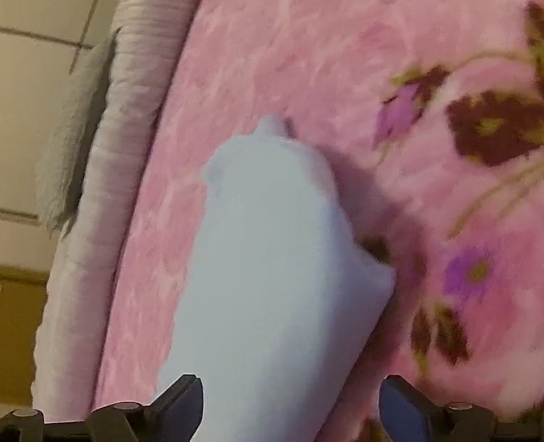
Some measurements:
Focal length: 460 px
1. Less than 9 cm between the lens and the surface at (332,265)? True or false?
False.
2. The surface at (110,163) — depth?
Roughly 78.3 cm.
3. What's farther from the viewpoint: the surface at (418,316) or the surface at (91,224)?
The surface at (91,224).
4. Compute the depth of the surface at (509,61) in camera coordinates.
Roughly 14.1 cm.
5. Which of the surface at (512,213) and the surface at (268,407) is at the greater distance from the camera?
The surface at (268,407).
6. Q: distance between the surface at (512,213) and the surface at (268,407)?
Roughly 12.4 cm.
7. How far is the surface at (110,163) away from the surface at (509,61)?
Roughly 74.3 cm.
